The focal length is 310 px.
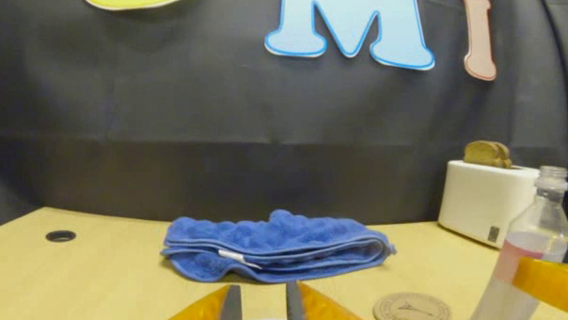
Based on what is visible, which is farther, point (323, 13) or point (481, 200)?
point (323, 13)

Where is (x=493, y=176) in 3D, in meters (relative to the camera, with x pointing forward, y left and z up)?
(0.461, -0.389, -0.035)

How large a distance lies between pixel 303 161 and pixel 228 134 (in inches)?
6.07

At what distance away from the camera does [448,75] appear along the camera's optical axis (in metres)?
0.590

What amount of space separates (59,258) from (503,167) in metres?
0.790

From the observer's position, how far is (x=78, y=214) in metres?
0.540

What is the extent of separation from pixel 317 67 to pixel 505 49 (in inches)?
22.37

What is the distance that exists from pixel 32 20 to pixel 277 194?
0.700 m

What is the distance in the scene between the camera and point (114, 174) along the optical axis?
0.527 m

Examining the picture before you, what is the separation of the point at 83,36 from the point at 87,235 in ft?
1.474

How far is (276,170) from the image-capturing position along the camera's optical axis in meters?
0.571

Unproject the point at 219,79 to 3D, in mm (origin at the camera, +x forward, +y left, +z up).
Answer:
(537, 119, 172)

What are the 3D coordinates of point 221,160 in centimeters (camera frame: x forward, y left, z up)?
(55.4, 11.7, -0.1)

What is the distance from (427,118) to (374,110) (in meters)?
0.126

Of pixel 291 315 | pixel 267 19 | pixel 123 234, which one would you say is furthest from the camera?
pixel 267 19

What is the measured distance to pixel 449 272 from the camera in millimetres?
383

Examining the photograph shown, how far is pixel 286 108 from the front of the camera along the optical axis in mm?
560

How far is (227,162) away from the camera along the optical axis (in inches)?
21.90

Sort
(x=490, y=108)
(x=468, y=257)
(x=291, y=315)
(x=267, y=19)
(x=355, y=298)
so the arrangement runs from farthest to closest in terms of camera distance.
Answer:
(x=490, y=108) → (x=267, y=19) → (x=468, y=257) → (x=355, y=298) → (x=291, y=315)

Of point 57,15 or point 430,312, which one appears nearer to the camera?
point 430,312

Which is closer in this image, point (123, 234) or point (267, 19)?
point (123, 234)

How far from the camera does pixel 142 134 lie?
0.521 m

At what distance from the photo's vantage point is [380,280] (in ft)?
1.238
